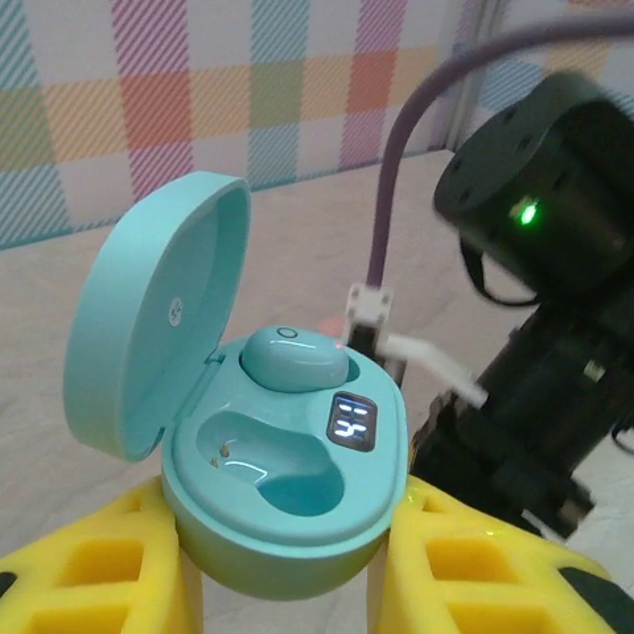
1. real length of the light blue earbud at (291, 359)? (Unit: inches)
0.8
2. Which one is closer up, the light blue earbud at (291, 359) or the charging case at (262, 521)?
charging case
3. How far into the scene is the empty socket at (268, 462), counting from the camera? (Unit: inches)
3.4
